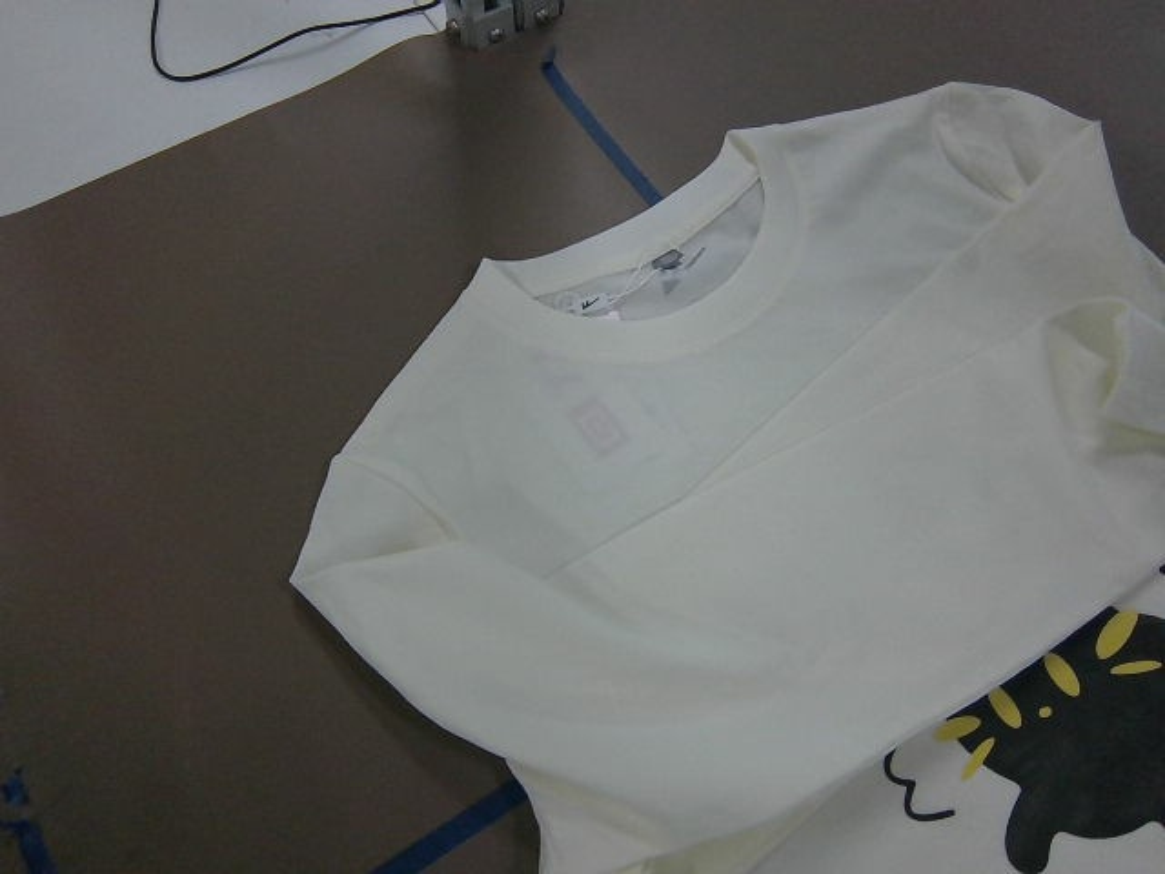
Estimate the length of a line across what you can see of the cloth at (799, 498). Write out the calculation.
Real size ≈ 28.7 cm
Opposite edges: (607, 231), (953, 711)
Size in the image = sqrt((953 - 607)^2 + (711 - 231)^2) = 592 px
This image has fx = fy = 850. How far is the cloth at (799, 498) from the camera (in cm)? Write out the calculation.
Depth = focal length * real size / size in the image = 850 * 28.7 / 592 = 41.2 cm
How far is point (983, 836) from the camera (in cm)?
33.6
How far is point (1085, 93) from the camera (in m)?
0.512
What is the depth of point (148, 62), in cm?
66.0
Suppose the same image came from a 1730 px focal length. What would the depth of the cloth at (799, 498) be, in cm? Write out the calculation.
Depth = focal length * real size / size in the image = 1730 * 28.7 / 592 = 83.9 cm
